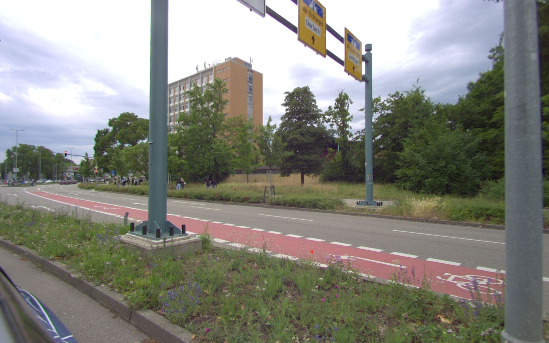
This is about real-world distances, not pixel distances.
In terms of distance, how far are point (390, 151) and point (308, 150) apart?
863 centimetres

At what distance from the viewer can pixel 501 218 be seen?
395 inches

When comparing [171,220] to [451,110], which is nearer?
[171,220]

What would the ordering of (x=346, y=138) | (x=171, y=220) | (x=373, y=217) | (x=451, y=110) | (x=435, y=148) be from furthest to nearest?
(x=346, y=138) > (x=451, y=110) > (x=435, y=148) > (x=373, y=217) > (x=171, y=220)

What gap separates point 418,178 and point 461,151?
343 centimetres

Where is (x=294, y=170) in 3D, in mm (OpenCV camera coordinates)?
(2676, 31, 30969)

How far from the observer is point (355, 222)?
1099 cm

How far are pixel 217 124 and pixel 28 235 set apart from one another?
36.0 meters

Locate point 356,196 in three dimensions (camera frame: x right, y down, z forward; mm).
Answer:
(6435, 1866, 21163)

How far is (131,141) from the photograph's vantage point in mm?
76382

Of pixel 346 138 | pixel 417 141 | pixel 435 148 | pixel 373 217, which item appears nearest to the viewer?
pixel 373 217

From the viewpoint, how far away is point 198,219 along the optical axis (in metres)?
11.5

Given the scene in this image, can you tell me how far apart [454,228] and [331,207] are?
5.62 metres

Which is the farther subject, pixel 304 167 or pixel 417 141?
pixel 304 167

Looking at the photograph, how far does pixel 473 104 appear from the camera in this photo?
88.8ft

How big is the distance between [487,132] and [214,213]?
22615mm

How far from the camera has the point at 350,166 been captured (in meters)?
35.9

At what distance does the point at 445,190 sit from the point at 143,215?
1796cm

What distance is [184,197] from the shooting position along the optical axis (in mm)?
24181

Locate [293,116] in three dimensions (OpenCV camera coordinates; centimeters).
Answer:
(255, -584, 3168)

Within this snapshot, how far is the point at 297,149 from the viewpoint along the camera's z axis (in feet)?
97.9

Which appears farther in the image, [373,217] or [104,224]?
[373,217]

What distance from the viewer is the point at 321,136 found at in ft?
100
